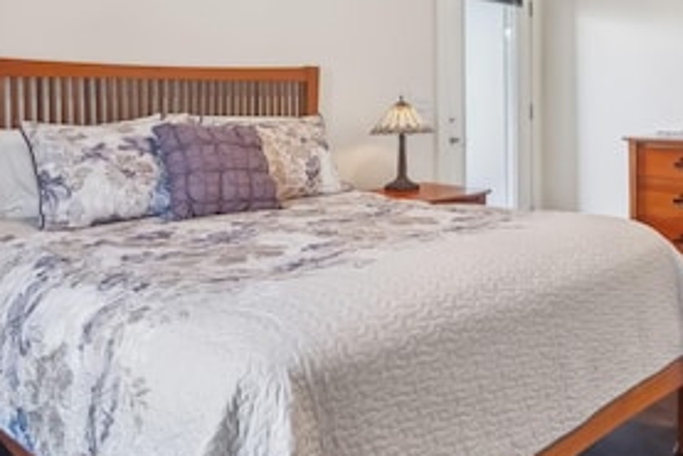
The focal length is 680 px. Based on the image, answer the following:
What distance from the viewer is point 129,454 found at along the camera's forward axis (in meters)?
1.41

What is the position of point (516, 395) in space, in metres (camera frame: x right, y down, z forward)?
(0.39, 0.36, 1.53)

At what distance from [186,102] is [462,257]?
197 centimetres

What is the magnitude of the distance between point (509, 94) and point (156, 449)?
153 inches

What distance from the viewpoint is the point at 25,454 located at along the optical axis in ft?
6.61

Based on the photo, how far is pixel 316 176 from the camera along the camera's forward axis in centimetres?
303

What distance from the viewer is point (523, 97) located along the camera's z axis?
4.71 m

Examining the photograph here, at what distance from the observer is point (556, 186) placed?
486 centimetres

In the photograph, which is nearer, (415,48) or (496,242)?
(496,242)

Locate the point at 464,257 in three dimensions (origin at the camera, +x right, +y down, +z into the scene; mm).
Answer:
(301, 68, 1639)

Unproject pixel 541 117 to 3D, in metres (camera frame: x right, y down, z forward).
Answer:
(1.48, -0.82, 4.83)

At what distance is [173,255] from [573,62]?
11.7 ft

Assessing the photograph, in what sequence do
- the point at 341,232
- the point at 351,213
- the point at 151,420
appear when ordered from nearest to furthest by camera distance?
the point at 151,420 → the point at 341,232 → the point at 351,213

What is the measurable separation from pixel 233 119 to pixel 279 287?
1.65m

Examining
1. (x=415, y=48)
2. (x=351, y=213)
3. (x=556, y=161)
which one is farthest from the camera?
(x=556, y=161)

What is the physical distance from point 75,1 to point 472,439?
240cm

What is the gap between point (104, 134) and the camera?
8.79 ft

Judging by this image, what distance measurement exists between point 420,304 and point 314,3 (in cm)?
259

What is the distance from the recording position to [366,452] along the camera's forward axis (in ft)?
4.18

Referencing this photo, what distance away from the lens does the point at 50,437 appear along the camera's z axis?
1.74m

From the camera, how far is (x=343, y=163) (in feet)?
12.6

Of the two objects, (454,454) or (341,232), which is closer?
(454,454)

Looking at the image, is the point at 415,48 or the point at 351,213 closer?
the point at 351,213
